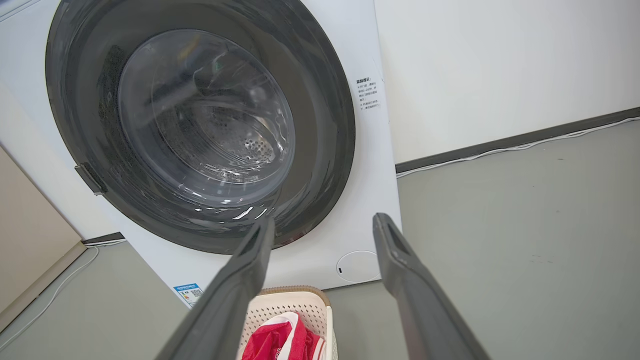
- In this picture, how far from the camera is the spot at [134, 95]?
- about 399 mm
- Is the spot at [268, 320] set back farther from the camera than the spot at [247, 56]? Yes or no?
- yes
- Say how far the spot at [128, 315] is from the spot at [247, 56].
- about 913 mm
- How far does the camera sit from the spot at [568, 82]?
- about 807 mm
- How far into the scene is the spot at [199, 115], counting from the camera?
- about 442 mm
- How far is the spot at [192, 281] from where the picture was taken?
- about 613 mm
